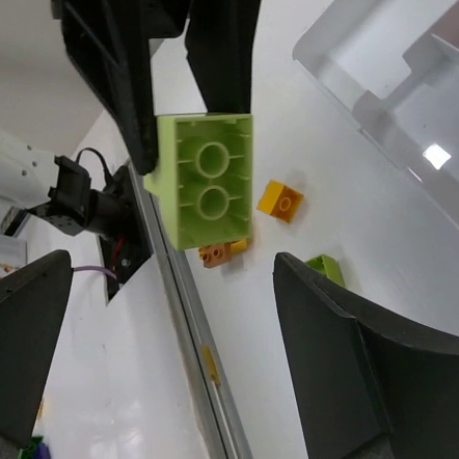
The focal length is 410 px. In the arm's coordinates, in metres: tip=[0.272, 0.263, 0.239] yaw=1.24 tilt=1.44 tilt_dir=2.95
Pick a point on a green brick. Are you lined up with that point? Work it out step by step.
Green brick: at (199, 181)
Going straight down, the gripper lands at: (414, 340)
Offset right in the image ≈ 0.017 m (as if seen from straight overhead; perspective puts the point's pixel left of the landing spot)
Offset up in the image ≈ 0.026 m
Image right, in the arm's axes = (cos(yaw), sin(yaw)) = (cos(1.24), sin(1.24)) = (0.325, 0.946)
Image up, in the arm's axes = (-sin(yaw), cos(yaw)) = (-0.946, 0.325)
Move = offset right × image right + offset up × image up = 0.017 × (0.325, 0.946) + 0.026 × (-0.946, 0.325) = (-0.019, 0.025) m
New position = tip + move = (0.272, 0.263) + (-0.019, 0.025) = (0.253, 0.288) m
Distance to move = √((-0.019)² + 0.025²) = 0.031 m
Lined up (within 0.02 m)? 0.031 ≥ 0.02, so no
